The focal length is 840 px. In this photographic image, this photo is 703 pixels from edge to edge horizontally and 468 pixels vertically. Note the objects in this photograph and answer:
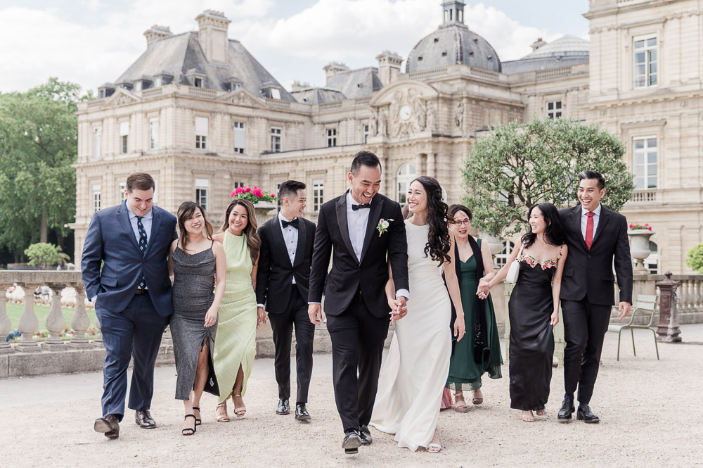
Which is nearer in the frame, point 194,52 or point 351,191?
point 351,191

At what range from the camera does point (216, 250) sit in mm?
7070

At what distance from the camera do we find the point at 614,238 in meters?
7.32

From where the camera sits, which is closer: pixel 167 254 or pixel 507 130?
pixel 167 254

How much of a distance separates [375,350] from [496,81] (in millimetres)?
43543

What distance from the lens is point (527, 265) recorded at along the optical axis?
7.51 meters

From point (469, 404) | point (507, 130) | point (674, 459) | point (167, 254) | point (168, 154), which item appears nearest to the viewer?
point (674, 459)

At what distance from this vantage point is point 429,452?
611 cm

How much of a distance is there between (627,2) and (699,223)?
29.4ft

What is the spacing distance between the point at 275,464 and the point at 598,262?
3.39 m

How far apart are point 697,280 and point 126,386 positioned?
1693 centimetres

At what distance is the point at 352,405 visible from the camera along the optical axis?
6070 mm

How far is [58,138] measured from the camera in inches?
2488

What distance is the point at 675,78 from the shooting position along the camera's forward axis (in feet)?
103

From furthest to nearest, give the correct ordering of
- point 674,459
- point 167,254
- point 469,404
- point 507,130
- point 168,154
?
point 168,154 → point 507,130 → point 469,404 → point 167,254 → point 674,459

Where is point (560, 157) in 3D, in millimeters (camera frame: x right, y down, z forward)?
(7313, -2679, 29266)

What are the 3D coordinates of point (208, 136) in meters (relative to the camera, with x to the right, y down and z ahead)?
(-9.29, -6.34, 54.34)

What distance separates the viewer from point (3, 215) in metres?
59.7

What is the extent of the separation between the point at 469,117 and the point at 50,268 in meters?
27.8

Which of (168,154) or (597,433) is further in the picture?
(168,154)

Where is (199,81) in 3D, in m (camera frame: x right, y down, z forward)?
(-10.06, -10.04, 55.31)

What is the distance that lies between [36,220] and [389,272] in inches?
2399

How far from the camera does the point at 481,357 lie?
316 inches
